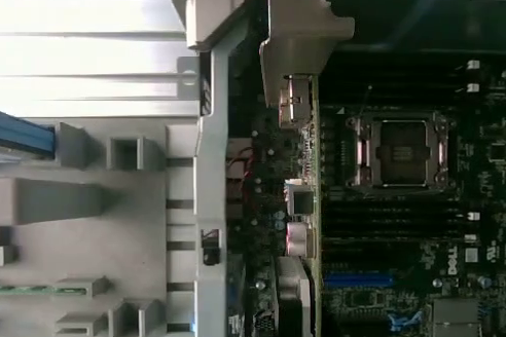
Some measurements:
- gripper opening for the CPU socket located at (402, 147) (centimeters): 8.4
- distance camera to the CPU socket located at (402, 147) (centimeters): 37.1
